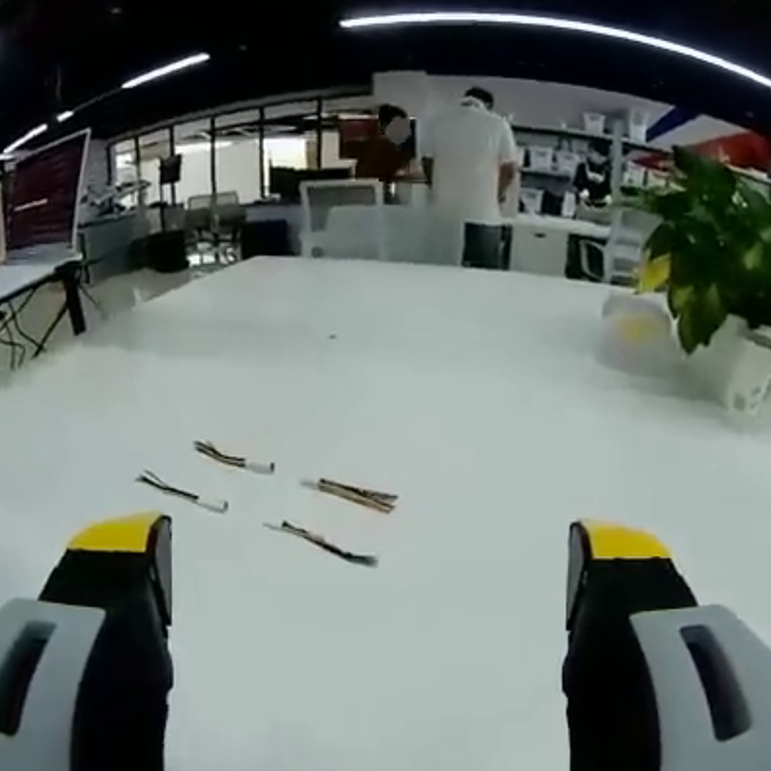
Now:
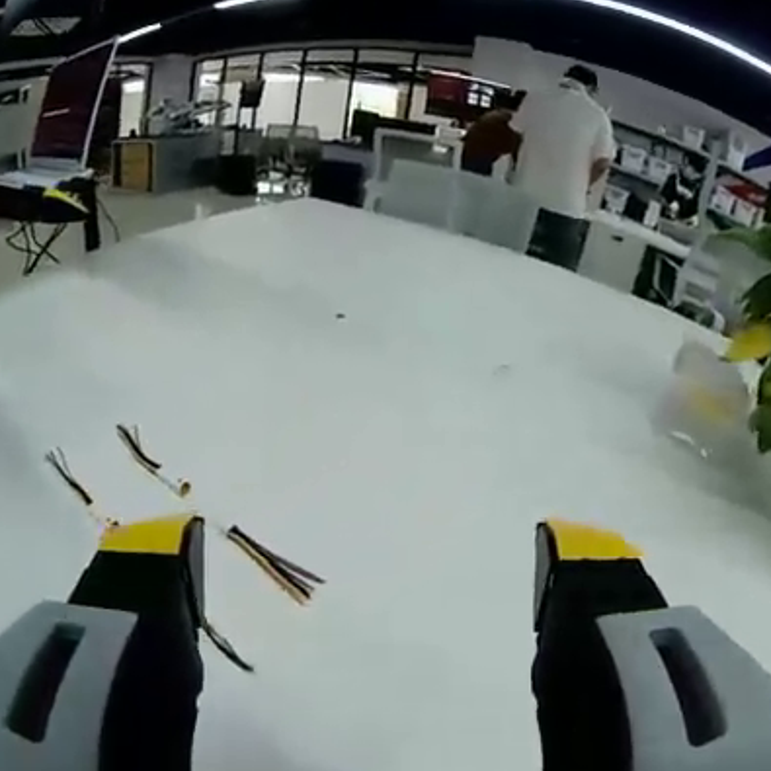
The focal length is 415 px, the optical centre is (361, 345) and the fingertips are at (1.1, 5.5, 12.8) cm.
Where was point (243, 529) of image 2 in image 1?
[329, 479]
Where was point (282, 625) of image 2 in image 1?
[381, 529]
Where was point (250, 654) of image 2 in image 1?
[366, 553]
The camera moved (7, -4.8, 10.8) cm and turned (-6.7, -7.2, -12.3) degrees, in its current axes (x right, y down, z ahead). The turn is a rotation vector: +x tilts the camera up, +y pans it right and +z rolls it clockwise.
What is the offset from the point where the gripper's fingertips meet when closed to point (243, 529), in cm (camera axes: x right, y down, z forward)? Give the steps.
Same point in image 1: (329, 479)
Lens distortion: too large to triangulate
Estimated depth ~ 24.3 cm
Right of the camera ~ -7.7 cm
Down from the camera ~ 12.0 cm
From the fingertips = (right, down, depth) - fingertips = (-7.7, 12.0, 24.3) - (1.1, 5.5, 12.8) = (-8.8, 6.5, 11.5) cm
Between the fingers? no
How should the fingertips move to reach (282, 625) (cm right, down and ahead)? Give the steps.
Same point in image 1: (381, 529)
Lens distortion: too large to triangulate
Estimated depth ~ 18.9 cm
Right of the camera ~ -4.4 cm
Down from the camera ~ 15.6 cm
From the fingertips = (right, down, depth) - fingertips = (-4.4, 15.6, 18.9) - (1.1, 5.5, 12.8) = (-5.5, 10.1, 6.1) cm
Between the fingers? no
